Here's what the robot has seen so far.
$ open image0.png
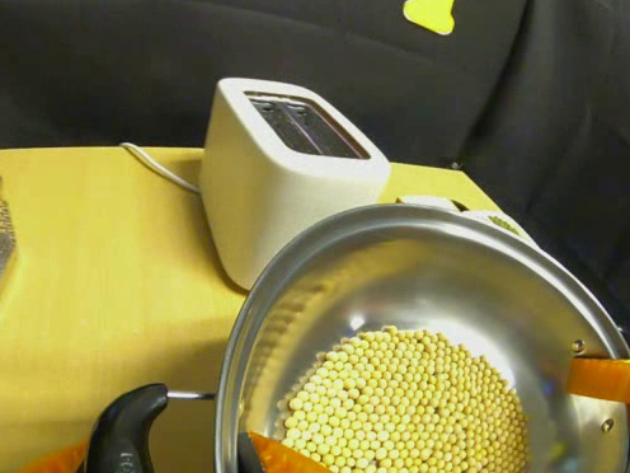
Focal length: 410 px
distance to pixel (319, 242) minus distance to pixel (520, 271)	-0.061 meters
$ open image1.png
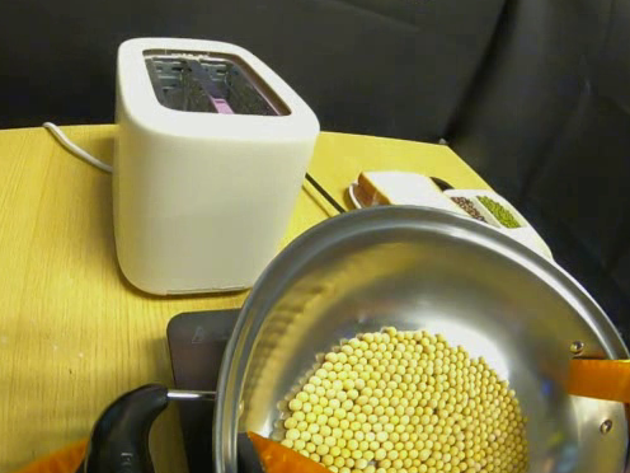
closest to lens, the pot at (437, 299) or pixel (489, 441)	Pixel (489, 441)
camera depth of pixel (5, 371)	0.208 meters
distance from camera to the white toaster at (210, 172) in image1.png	0.230 meters
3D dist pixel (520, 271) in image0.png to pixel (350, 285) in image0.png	0.126 meters
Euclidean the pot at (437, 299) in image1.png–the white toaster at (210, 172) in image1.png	0.172 meters
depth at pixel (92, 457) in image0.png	0.089 meters
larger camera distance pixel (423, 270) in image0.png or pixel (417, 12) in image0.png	Pixel (417, 12) in image0.png
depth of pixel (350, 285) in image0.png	0.230 meters
